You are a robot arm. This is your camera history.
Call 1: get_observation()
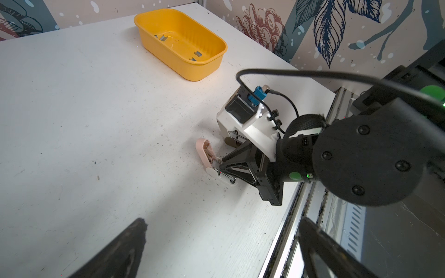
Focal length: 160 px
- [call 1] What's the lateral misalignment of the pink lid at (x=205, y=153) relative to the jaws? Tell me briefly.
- Should be 1.0 inches to the left.
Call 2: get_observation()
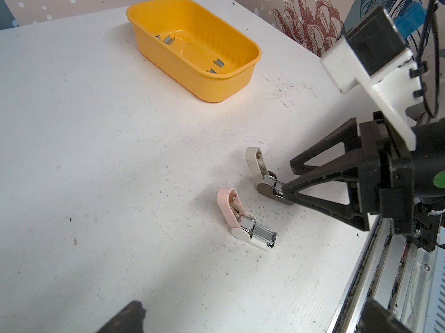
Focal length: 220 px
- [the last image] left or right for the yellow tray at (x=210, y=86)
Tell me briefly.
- The answer is left.
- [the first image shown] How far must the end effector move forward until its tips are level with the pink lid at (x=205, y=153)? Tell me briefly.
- That'd be 6.3 inches.
